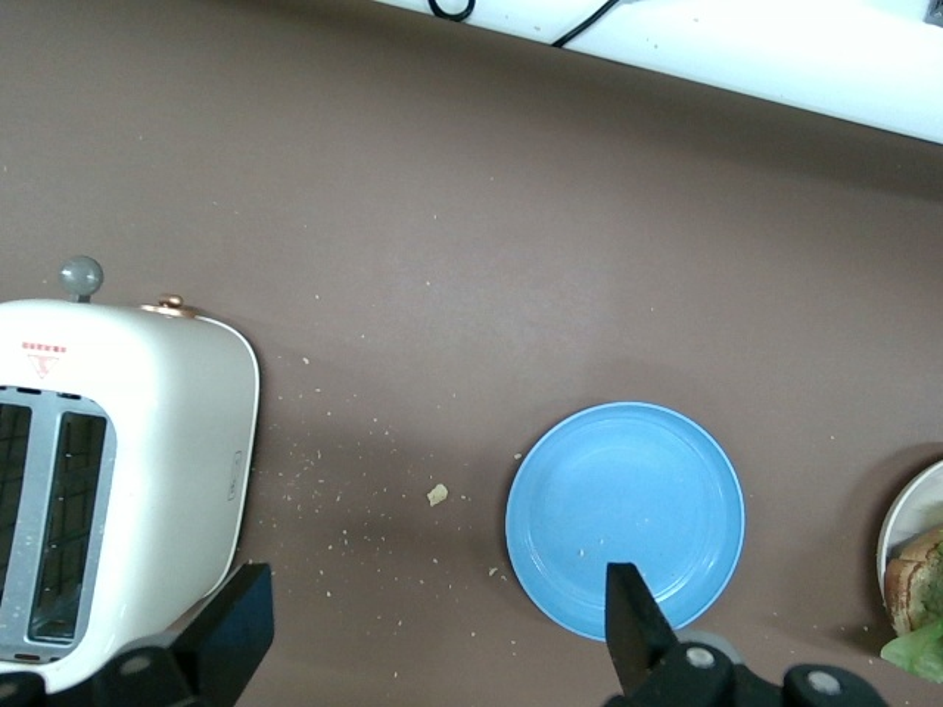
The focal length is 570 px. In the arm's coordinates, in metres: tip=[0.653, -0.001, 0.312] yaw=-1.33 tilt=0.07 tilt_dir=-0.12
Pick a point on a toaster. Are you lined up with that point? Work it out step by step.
Toaster: at (128, 404)
Going straight down, the gripper lands at: (455, 426)
Error right in the picture ≈ -0.177 m
Error up in the picture ≈ 0.037 m
Picture right, in the arm's axes = (cos(yaw), sin(yaw)) = (cos(-1.33), sin(-1.33)) = (0.238, -0.971)
Picture up, in the arm's axes = (-sin(yaw), cos(yaw)) = (0.971, 0.238)
Move = error right · picture right + error up · picture up = -0.177 · (0.238, -0.971) + 0.037 · (0.971, 0.238) = (-0.006, 0.181) m
New position = tip + move = (0.653, -0.001) + (-0.006, 0.181) = (0.647, 0.180) m
Distance to move = √((-0.006)² + 0.181²) = 0.181 m
Lined up (within 0.02 m)? 0.181 ≥ 0.02, so no
